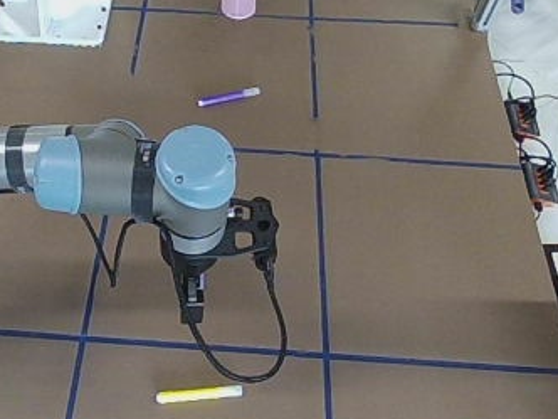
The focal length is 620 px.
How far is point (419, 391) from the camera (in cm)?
97.7
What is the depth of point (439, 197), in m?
1.184
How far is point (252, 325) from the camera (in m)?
1.032
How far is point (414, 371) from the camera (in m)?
0.997
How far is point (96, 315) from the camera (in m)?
1.050
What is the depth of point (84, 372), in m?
0.992
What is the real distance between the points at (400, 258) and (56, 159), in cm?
73.8
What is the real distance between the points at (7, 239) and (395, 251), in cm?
70.3
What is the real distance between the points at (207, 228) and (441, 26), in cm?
106.2
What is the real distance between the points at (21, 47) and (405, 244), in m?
0.925
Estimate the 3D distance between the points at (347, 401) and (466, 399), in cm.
18.6
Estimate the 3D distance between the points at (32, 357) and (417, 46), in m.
1.043
